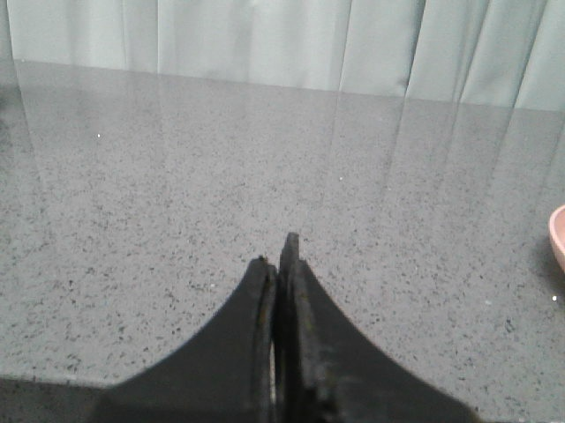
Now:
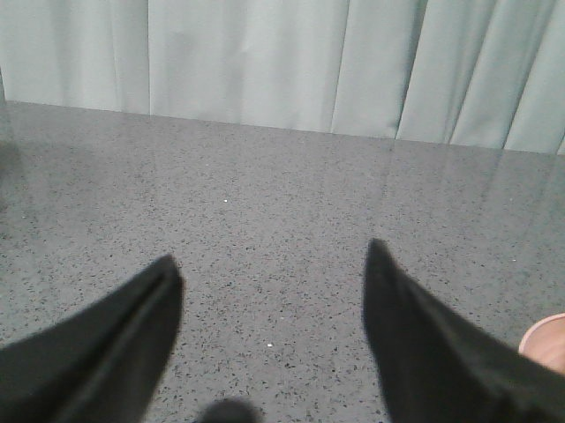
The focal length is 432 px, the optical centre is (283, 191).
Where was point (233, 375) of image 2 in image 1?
[249, 243]
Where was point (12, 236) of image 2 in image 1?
[18, 144]
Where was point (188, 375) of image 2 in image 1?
[202, 242]
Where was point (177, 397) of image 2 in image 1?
[190, 255]
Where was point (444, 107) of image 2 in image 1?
[454, 62]
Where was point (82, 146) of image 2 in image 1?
[89, 90]
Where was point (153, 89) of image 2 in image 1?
[160, 46]
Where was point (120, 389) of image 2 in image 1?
on the gripper
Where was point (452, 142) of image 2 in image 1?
[462, 100]
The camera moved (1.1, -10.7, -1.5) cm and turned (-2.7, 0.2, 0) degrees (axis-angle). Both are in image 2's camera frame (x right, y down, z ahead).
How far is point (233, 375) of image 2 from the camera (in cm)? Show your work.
Same point in image 1: (249, 243)
Lens distortion: small
With the camera's turn undone = (249, 243) rotated by (2.7, -0.2, 0) degrees = (248, 222)
Parallax in y = 222 - 375 = -153 px
Pixels from centre = 222 - 191 = 31 px
Depth = (focal length · move down - pixels from centre · move ahead) / parallax = (432 · (-10.7) - 31 · (-1.5)) / (-153) = (-4622.4 - (-46.5)) / (-153) = -4575.9 / (-153) = 29.9 cm
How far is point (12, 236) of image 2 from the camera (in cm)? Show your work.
Same point in image 1: (18, 144)
Lens distortion: small
With the camera's turn undone = (18, 144) rotated by (2.7, -0.2, 0) degrees = (14, 123)
Parallax in y = 123 - 236 = -113 px
Pixels from centre = 123 - 191 = -68 px
Depth = (focal length · move down - pixels from centre · move ahead) / parallax = (432 · (-10.7) - (-68) · (-1.5)) / (-113) = (-4622.4 - 102) / (-113) = -4724.4 / (-113) = 41.8 cm
